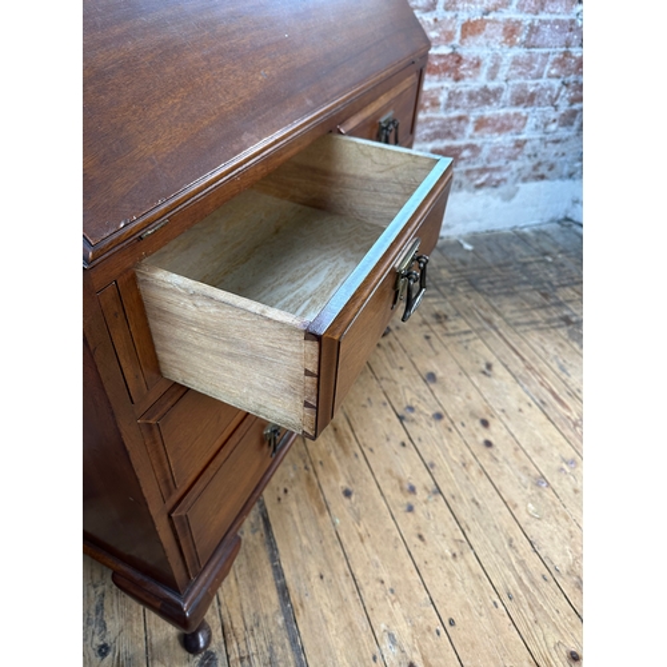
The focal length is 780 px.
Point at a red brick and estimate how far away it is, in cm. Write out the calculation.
Location: (491, 32)
Endpoints: (460, 34), (522, 31)
Apparent size = √((522 − 460)² + (34 − 31)²) = 62 px
Real size ≈ 19.0 cm
Distance = focal length × real size ÷ apparent size = 780 × 19.0 ÷ 62 = 239.0 cm
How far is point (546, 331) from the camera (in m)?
2.470
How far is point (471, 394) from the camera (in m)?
2.209
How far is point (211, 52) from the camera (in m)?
1.290
